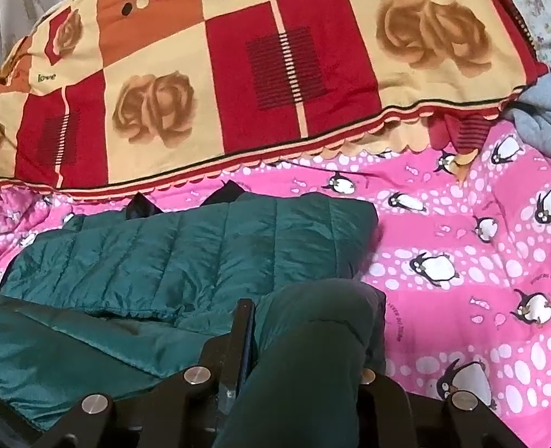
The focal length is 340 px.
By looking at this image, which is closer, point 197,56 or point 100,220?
point 100,220

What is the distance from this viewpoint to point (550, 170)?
11.45 inches

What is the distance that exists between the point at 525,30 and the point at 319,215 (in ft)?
1.627

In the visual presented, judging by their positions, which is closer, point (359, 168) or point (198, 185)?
point (359, 168)

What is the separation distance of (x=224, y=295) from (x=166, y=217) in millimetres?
142

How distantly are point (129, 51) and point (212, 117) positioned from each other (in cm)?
26.4

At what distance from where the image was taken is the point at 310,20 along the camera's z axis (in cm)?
49.9

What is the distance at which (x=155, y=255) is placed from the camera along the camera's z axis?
29.4 cm

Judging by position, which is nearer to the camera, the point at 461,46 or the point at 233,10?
the point at 461,46

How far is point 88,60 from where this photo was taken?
2.029 ft

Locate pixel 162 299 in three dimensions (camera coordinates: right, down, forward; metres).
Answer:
(-0.089, 0.059, 0.249)

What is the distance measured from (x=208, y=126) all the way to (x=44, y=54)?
548 mm

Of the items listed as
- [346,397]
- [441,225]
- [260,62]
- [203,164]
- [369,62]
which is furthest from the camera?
[203,164]

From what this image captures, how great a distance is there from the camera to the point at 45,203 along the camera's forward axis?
0.670 metres

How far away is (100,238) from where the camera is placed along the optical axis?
1.146 feet

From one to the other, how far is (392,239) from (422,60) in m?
0.306

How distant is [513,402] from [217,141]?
0.553 metres

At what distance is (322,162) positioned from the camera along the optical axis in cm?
53.6

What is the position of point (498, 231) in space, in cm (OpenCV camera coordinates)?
(26.4, 0.9, 33.6)

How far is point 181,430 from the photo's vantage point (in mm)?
60

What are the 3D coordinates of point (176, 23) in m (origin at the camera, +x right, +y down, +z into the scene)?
(-0.191, -0.392, 0.553)

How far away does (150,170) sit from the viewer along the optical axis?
609 mm

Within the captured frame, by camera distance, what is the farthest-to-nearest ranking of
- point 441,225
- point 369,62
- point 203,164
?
1. point 203,164
2. point 369,62
3. point 441,225
